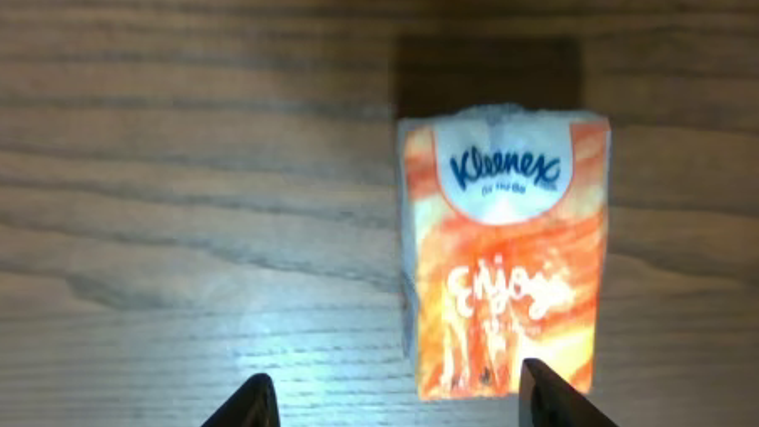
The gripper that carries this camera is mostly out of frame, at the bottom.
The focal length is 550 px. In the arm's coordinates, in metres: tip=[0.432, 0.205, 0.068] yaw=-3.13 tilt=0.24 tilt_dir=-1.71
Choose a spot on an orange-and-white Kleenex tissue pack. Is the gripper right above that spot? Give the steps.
Orange-and-white Kleenex tissue pack: at (506, 165)
Where the gripper would land: (374, 279)
Error right in the picture ≈ 0.030 m
Error up in the picture ≈ 0.040 m
Picture right, in the arm's axes = (cos(yaw), sin(yaw)) = (cos(-3.13), sin(-3.13)) = (-1.000, -0.012)
Picture up, in the arm's axes = (-sin(yaw), cos(yaw)) = (0.012, -1.000)
Move = error right × picture right + error up × picture up = 0.030 × (-1.000, -0.012) + 0.040 × (0.012, -1.000) = (-0.030, -0.040) m
Target = tip + move = (0.432, 0.205) + (-0.030, -0.040) = (0.402, 0.165) m
Length of the move = √((-0.030)² + (-0.040)²) = 0.050 m
Lined up (within 0.02 m)? 0.050 ≥ 0.02, so no
